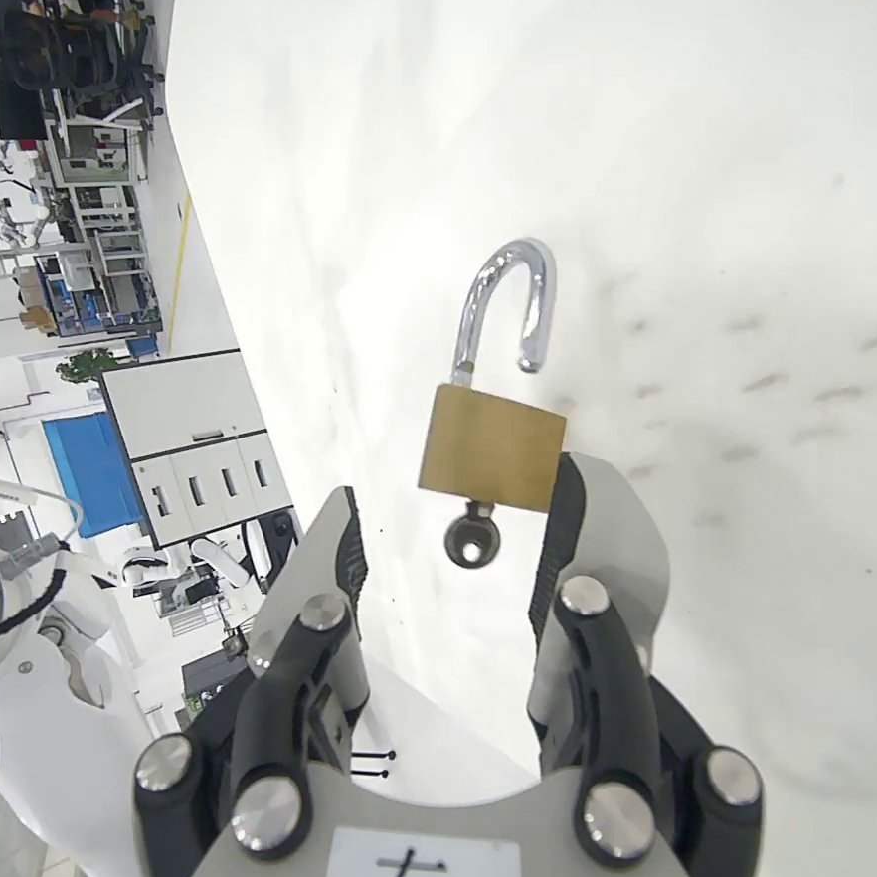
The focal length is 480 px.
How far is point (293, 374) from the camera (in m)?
0.382
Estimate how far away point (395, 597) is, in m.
0.359
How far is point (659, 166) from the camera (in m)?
0.108
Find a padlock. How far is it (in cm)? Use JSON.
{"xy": [492, 450], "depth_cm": 13.2}
